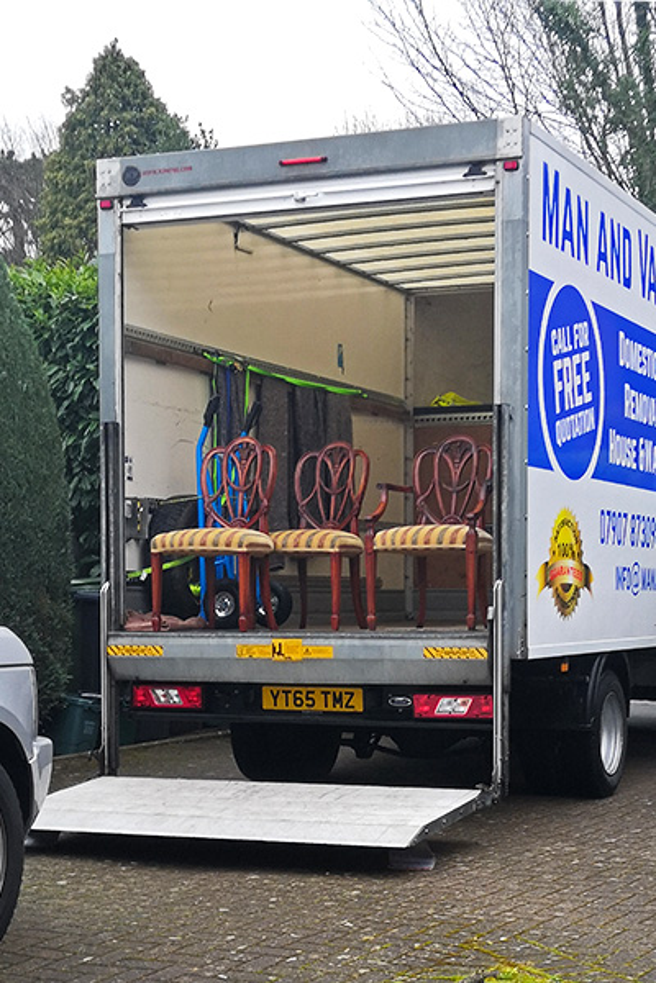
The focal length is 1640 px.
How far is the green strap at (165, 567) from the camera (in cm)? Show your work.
Endpoints: (126, 578), (194, 558)
Real size ≈ 36.3 cm
Size in pixels = √((194 - 126)² + (578 - 558)²) = 71 px
Distance from the camera = focal length × real size / size in pixels = 1640 × 36.3 / 71 = 838.5 cm
